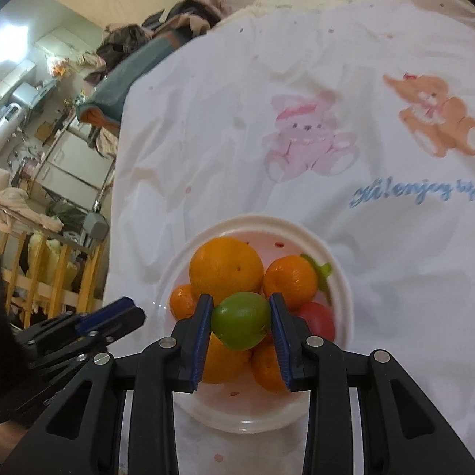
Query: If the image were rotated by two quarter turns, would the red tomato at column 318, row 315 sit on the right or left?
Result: Left.
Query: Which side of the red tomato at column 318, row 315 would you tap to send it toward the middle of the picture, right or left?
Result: Right.
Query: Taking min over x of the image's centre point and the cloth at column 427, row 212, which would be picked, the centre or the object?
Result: The centre.
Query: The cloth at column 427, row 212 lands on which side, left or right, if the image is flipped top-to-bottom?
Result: Right.
